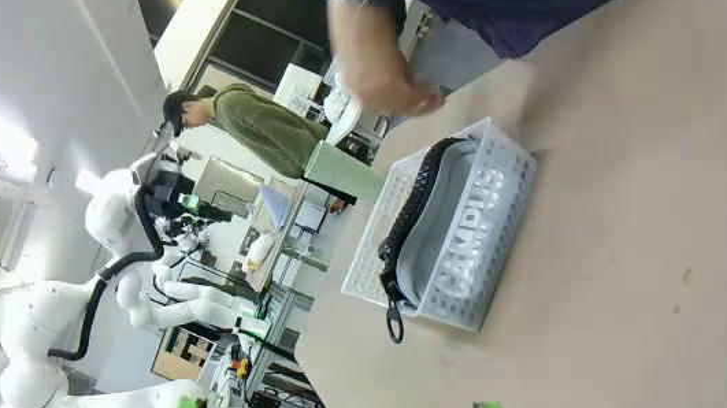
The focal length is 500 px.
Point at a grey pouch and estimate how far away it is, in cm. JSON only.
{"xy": [410, 251], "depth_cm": 48.3}
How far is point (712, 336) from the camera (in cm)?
21.1
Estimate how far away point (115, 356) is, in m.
4.500
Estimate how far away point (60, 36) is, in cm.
243.7
